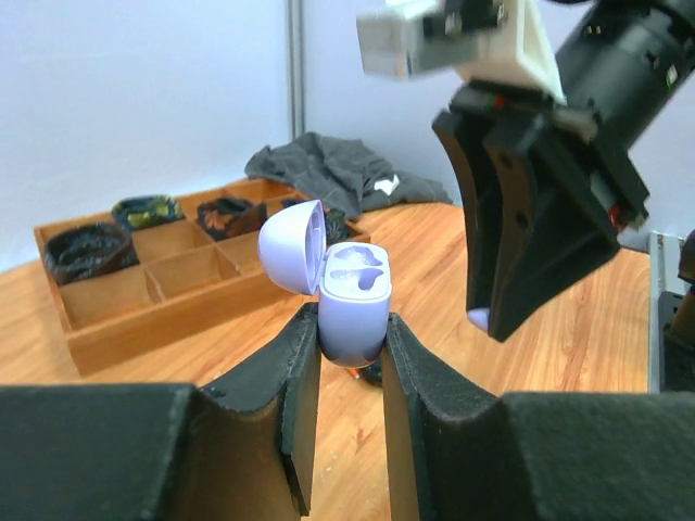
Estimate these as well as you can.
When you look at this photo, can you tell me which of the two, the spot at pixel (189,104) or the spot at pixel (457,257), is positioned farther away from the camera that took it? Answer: The spot at pixel (189,104).
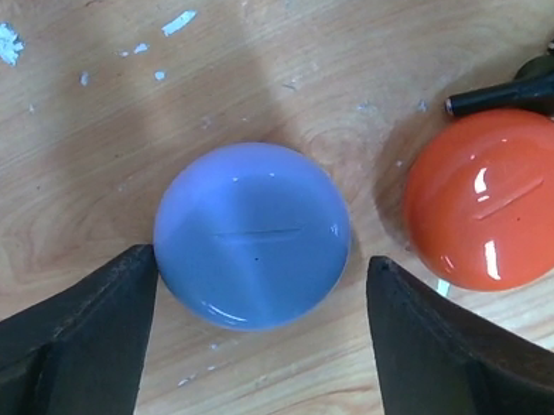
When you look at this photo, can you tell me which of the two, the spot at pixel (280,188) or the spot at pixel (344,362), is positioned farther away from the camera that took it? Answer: The spot at pixel (344,362).
